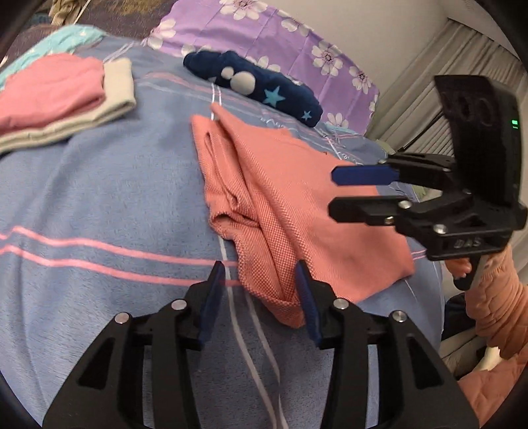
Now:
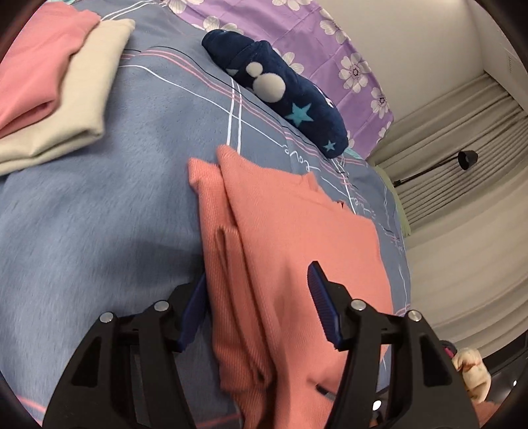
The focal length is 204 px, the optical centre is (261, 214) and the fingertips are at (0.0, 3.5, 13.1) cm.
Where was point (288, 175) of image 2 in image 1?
[263, 127]
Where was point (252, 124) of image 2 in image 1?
[230, 105]
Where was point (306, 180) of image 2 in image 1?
[280, 130]
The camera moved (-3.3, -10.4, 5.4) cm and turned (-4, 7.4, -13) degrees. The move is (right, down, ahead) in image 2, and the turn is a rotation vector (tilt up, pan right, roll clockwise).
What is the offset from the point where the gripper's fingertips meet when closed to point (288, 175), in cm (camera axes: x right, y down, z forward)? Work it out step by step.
Same point in image 1: (263, 127)
Lens distortion: too large to triangulate
Depth by eye ~ 21.7 cm
Right of the camera ~ 2.9 cm
Down from the camera ~ -4.3 cm
From the fingertips = (right, down, depth) - fingertips = (2.9, -4.3, 21.7) - (0.0, 3.5, 13.1) = (2.9, -7.8, 8.6) cm
Between the fingers? no
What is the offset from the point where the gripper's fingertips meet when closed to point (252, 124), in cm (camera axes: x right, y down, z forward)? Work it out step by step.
Same point in image 1: (230, 105)
Lens distortion: too large to triangulate
Depth by eye ~ 23.1 cm
Right of the camera ~ -1.1 cm
Down from the camera ~ -11.0 cm
From the fingertips = (right, down, depth) - fingertips = (-1.1, -11.0, 23.1) - (0.0, 3.5, 13.1) = (-1.1, -14.5, 10.0) cm
Between the fingers? no
